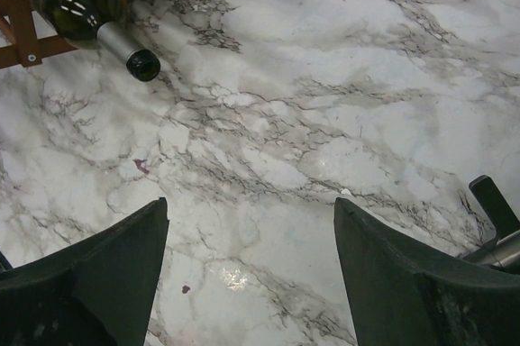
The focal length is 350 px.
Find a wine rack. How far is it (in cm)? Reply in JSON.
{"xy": [27, 50], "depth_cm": 37.1}
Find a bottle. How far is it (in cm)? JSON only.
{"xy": [75, 1], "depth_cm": 34.5}
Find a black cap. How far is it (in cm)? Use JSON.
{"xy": [143, 64], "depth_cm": 32.0}
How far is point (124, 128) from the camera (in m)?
0.425
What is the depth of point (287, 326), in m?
0.317
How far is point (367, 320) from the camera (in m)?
0.101
